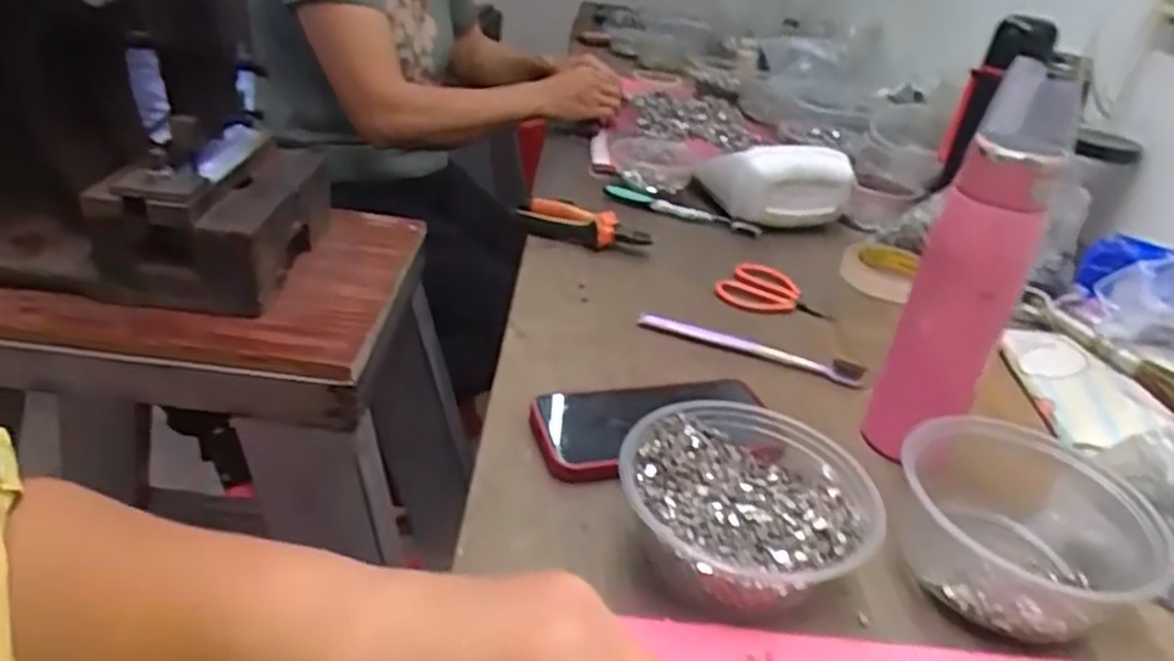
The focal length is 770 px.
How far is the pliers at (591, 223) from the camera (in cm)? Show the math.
Edge pixels: (516, 212), (653, 241)
Real size across the line of sight ~ 14.4 cm
Size in pixels = sqrt((653 - 516)**2 + (241 - 212)**2) = 140 px
Depth = focal length * real size / size in pixels = 770 * 14.4 / 140 = 79.2 cm
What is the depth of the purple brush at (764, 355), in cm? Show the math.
Edge pixels: (641, 314), (860, 378)
Real size across the line of sight ~ 18.9 cm
Size in pixels = sqrt((860 - 641)**2 + (378 - 314)**2) = 228 px
Depth = focal length * real size / size in pixels = 770 * 18.9 / 228 = 63.8 cm
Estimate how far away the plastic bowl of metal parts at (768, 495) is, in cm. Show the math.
Edge pixels: (629, 503), (884, 505)
Real size across the line of sight ~ 14.2 cm
Size in pixels = sqrt((884 - 629)**2 + (505 - 503)**2) = 255 px
Depth = focal length * real size / size in pixels = 770 * 14.2 / 255 = 42.9 cm
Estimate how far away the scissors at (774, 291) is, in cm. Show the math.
Edge pixels: (721, 300), (831, 316)
Real size across the line of sight ~ 10.6 cm
Size in pixels = sqrt((831 - 721)**2 + (316 - 300)**2) = 111 px
Depth = focal length * real size / size in pixels = 770 * 10.6 / 111 = 73.5 cm
